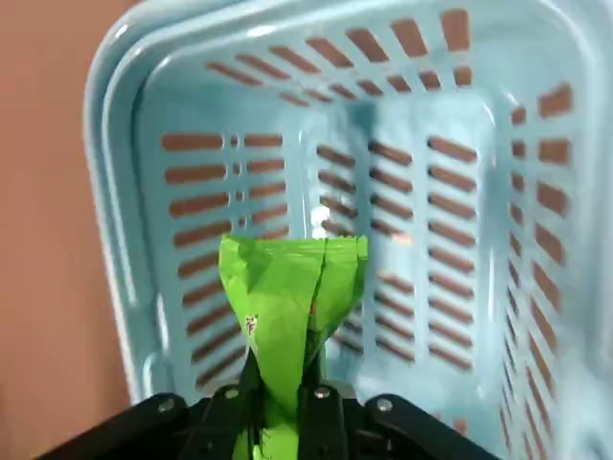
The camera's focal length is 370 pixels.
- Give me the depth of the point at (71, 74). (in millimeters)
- 447 mm
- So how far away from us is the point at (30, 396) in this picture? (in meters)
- 0.663 m
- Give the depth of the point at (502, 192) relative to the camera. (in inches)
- 10.5 in
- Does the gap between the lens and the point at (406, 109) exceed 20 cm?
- Yes
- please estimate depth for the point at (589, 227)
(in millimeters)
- 122 mm
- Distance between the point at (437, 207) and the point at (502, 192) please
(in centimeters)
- 4.8 cm
